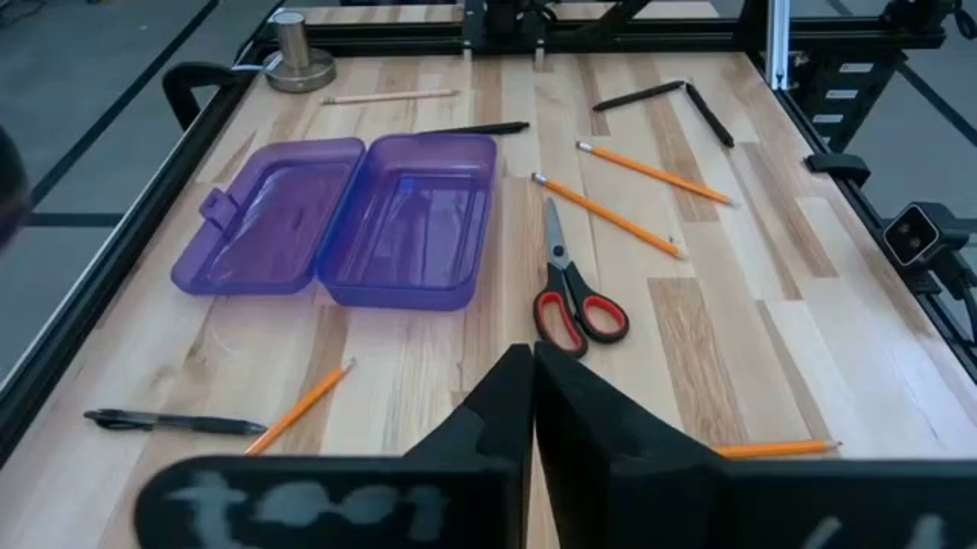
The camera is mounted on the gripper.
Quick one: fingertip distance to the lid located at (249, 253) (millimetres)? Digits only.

449

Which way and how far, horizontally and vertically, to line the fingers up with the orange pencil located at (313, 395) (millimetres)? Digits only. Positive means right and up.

-147, -157

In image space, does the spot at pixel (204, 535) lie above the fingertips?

Nope

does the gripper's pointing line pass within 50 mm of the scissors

Nope

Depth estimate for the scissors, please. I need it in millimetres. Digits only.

446

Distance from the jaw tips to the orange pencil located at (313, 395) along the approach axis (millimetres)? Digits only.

227

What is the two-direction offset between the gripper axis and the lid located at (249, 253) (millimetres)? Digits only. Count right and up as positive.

-248, -85

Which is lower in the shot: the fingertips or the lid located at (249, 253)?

The fingertips

